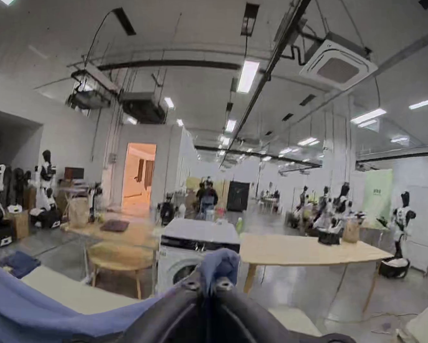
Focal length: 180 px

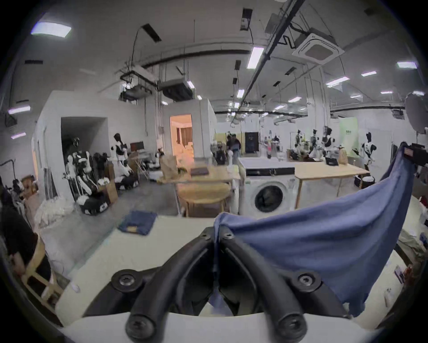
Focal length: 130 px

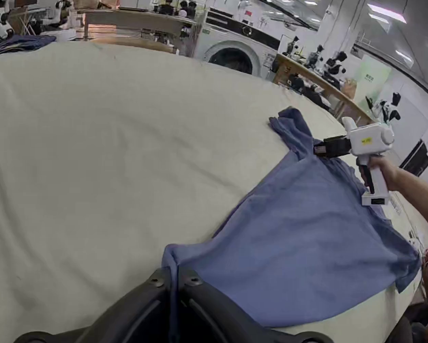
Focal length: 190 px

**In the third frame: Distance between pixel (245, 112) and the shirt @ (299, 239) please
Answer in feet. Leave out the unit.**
1.1

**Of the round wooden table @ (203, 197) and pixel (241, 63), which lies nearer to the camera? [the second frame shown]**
round wooden table @ (203, 197)

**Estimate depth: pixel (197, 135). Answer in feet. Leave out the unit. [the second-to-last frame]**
19.5

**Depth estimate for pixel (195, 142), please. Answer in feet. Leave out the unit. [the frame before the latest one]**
19.8

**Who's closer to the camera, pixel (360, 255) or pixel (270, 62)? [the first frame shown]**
pixel (360, 255)

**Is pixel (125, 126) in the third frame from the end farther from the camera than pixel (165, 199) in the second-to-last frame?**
Yes

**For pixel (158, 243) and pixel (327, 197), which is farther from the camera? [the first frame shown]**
pixel (327, 197)

